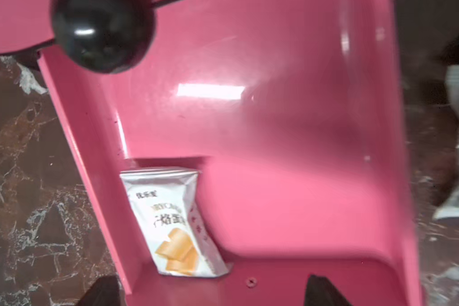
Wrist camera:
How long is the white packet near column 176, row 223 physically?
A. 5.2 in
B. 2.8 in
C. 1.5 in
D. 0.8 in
B
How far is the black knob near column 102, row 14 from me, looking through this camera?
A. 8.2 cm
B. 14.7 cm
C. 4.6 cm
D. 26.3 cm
A
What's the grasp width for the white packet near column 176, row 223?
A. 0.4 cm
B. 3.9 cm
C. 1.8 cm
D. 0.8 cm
B
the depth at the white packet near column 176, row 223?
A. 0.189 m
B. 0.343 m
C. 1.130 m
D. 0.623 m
A
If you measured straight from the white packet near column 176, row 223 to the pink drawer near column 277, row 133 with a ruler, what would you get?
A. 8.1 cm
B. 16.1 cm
A
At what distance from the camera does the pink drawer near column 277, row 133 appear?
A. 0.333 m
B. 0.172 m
B
